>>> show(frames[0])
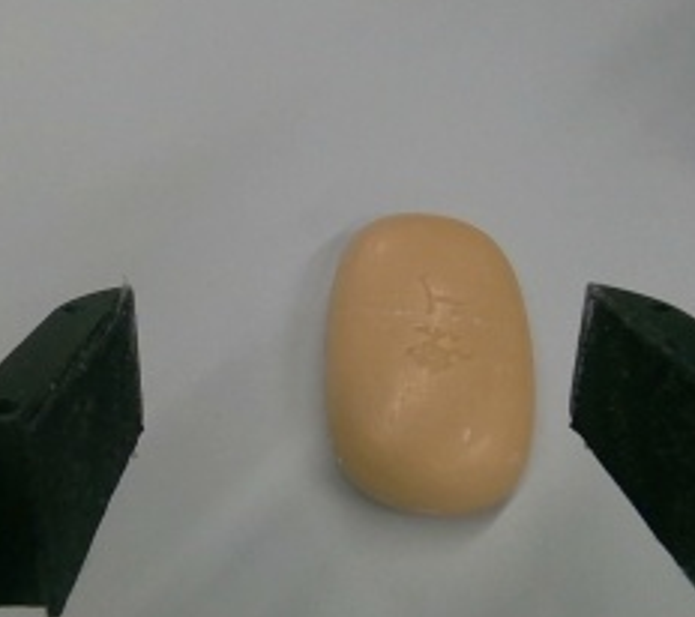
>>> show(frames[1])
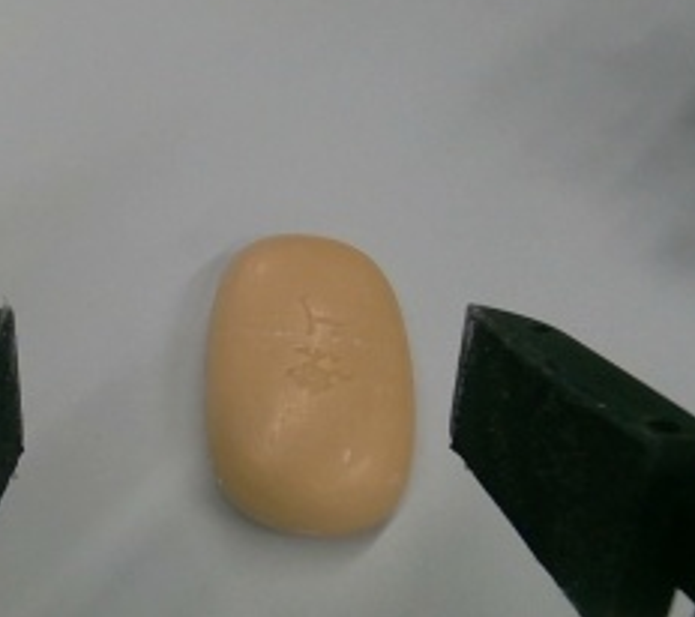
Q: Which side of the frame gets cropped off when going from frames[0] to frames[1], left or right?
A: Left.
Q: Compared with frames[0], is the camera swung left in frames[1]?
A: No.
